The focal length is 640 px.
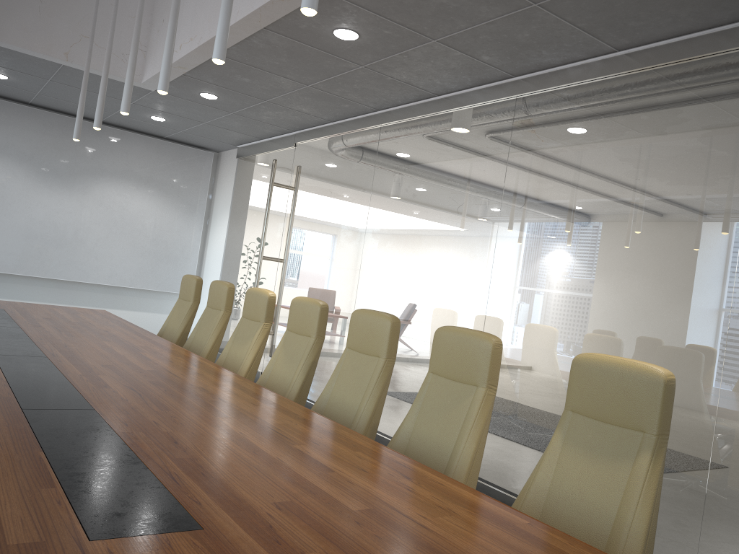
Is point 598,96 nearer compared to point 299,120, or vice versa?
point 598,96

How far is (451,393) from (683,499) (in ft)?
6.22

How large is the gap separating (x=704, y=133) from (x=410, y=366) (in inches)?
128

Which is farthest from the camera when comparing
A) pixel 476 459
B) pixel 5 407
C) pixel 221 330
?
pixel 221 330

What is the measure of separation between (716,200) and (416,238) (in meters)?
2.93

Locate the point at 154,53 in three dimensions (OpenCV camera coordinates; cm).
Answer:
(-237, -247, 707)

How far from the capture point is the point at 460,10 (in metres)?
4.38

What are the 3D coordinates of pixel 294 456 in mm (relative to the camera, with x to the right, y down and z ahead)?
(-271, 646, 2296)

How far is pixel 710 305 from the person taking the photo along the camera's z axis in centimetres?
394

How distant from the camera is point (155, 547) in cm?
142

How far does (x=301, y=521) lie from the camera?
1696 mm

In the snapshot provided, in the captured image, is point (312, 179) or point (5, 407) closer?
point (5, 407)

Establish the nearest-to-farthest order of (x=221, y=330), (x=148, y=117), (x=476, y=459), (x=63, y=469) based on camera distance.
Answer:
1. (x=63, y=469)
2. (x=476, y=459)
3. (x=221, y=330)
4. (x=148, y=117)

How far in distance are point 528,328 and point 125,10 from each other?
570 centimetres

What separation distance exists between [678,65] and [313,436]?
355cm

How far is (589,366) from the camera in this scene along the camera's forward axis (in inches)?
103

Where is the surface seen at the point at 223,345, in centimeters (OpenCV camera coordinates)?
(-226, 107, 992)

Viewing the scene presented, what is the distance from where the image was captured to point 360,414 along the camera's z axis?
11.7 feet

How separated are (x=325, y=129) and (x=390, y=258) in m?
2.33

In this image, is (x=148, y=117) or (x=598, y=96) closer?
(x=598, y=96)

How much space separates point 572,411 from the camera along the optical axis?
2658 millimetres

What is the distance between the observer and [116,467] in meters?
1.91

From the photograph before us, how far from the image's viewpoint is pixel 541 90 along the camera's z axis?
17.3 feet
